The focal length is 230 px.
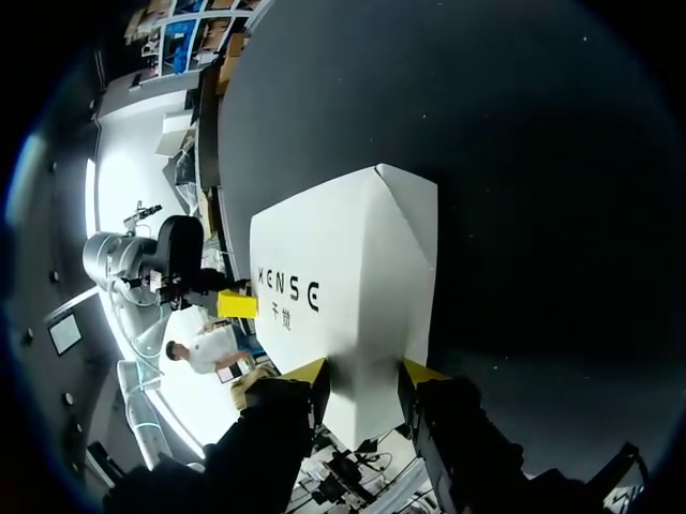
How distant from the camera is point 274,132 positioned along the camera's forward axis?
0.790 feet

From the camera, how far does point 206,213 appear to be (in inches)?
45.42

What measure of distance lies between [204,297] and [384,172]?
210mm

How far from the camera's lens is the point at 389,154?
5.11 inches

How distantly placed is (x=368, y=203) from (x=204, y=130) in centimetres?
209.9

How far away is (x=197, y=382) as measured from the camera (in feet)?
7.541

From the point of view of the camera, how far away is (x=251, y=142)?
32.0 centimetres

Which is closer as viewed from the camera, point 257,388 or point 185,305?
point 257,388

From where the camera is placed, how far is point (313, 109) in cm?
17.1

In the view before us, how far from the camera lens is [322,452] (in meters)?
3.185

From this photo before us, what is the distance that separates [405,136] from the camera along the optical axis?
0.117 m

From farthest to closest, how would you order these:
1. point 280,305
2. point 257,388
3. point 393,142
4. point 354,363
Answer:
point 280,305 > point 393,142 > point 354,363 > point 257,388

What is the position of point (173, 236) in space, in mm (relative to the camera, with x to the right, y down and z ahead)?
(-209, -42, 187)

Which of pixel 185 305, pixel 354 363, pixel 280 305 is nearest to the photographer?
pixel 354 363

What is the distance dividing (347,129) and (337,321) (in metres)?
0.143

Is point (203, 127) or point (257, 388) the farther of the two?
point (203, 127)

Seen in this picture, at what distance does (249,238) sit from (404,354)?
1.479 feet

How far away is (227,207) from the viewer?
604 mm

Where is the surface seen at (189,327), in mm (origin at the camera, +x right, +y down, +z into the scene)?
(-2426, 766, 2485)

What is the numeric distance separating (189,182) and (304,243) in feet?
9.995

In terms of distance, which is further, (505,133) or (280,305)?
(280,305)

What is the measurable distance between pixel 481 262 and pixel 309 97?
21.5 cm

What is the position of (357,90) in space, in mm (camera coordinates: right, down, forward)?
(-1, -138, 128)
